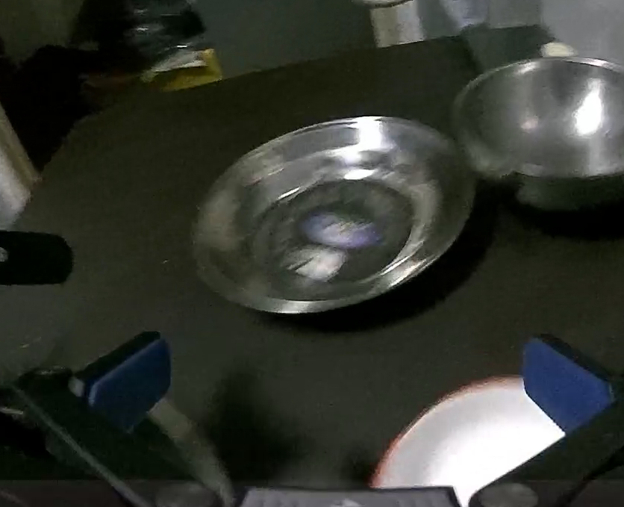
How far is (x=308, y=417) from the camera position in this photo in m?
0.246

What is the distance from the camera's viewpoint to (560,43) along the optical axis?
1.387 feet

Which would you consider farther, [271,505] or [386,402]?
[386,402]

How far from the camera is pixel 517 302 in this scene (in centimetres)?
25.9

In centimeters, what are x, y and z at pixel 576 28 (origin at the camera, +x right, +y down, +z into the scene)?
(21.0, -17.6, 37.9)

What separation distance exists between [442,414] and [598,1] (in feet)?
1.011

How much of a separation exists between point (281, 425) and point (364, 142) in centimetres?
19.2

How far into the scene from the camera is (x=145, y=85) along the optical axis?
167.1 centimetres

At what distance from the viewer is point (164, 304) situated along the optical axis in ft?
1.055

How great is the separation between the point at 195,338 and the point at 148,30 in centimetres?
153.2

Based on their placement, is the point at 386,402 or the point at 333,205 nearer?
the point at 386,402

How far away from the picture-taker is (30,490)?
5.5 cm

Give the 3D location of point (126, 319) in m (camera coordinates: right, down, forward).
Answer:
(-0.112, 0.041, 0.320)

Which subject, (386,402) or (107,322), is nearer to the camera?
(386,402)

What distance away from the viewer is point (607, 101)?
289 millimetres

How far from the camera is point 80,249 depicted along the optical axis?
1.262 ft

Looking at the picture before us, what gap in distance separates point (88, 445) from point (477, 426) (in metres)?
0.150

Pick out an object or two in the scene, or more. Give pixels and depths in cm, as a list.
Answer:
- plate (331, 212): 34.2 cm
- bowl (567, 127): 30.5 cm
